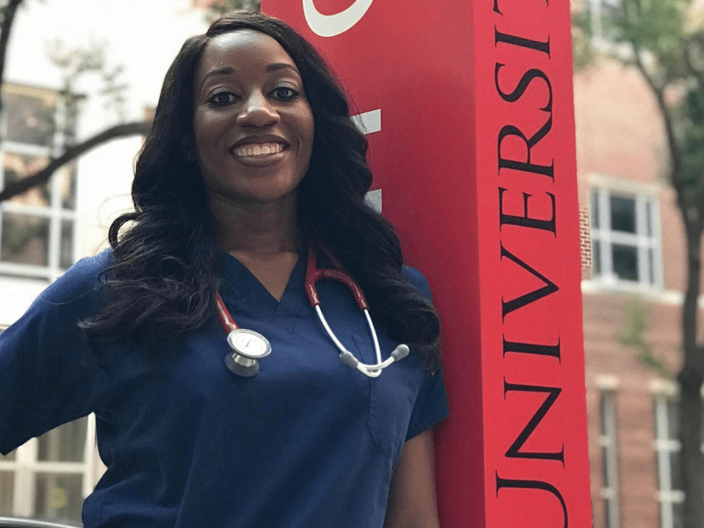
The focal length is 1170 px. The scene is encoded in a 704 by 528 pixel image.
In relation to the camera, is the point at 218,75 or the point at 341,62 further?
the point at 341,62

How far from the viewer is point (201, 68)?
2084 mm

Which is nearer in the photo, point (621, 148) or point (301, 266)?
point (301, 266)

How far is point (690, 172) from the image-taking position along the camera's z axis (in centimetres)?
1287

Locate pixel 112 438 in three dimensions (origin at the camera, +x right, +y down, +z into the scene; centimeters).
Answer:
(-39, 29, 194)

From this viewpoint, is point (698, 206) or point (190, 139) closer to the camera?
point (190, 139)

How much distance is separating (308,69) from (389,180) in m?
0.45

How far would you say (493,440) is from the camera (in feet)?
7.16

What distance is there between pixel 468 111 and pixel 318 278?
0.48 metres

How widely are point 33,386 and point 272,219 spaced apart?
51cm

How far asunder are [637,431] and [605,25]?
23.5ft

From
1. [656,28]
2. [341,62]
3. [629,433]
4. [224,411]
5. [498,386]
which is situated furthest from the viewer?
[629,433]

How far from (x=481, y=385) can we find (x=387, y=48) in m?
0.80

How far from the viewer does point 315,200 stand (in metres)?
2.21

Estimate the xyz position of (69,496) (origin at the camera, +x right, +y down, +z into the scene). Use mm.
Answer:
(-2638, 2177, 11032)

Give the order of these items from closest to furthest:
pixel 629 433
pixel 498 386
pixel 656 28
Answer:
pixel 498 386, pixel 656 28, pixel 629 433

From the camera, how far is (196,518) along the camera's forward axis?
1.82m

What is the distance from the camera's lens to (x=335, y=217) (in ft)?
7.20

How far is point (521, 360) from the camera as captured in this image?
2.25m

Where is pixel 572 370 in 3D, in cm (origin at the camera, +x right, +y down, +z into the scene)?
(44, 21, 231)

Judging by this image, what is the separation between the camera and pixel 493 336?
221 centimetres

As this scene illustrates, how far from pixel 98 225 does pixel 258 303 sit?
95cm

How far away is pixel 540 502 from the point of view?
7.30 ft
